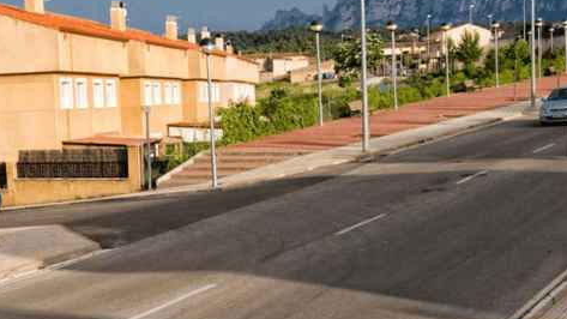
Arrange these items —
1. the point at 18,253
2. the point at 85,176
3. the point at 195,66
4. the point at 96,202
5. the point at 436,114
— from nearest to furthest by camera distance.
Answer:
1. the point at 18,253
2. the point at 96,202
3. the point at 85,176
4. the point at 436,114
5. the point at 195,66

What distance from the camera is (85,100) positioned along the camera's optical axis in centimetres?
4316

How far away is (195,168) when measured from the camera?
32.2m

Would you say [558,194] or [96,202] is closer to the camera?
[558,194]

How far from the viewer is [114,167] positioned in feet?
110

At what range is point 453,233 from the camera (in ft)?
52.9

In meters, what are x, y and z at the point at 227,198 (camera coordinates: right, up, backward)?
(-1.50, -1.03, -23.77)

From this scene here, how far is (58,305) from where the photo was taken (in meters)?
12.6

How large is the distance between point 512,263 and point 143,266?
6012 mm

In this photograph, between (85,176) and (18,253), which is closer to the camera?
(18,253)

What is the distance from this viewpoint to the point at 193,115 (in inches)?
2380

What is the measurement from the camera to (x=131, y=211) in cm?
2272

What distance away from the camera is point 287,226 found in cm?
1810

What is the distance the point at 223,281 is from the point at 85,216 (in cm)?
1024

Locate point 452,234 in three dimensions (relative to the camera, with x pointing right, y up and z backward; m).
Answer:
(3.01, -1.33, -16.03)

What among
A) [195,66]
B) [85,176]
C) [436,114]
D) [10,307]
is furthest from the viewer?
[195,66]

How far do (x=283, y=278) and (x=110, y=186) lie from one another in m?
21.2

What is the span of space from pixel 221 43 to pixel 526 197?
204 ft

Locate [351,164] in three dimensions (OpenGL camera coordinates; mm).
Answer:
(2206, -173, -28969)

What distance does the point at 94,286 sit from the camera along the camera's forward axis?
13808 mm

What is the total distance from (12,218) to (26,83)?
1721 centimetres

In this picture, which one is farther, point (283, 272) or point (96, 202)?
point (96, 202)

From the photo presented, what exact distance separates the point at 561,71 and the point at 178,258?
217 feet
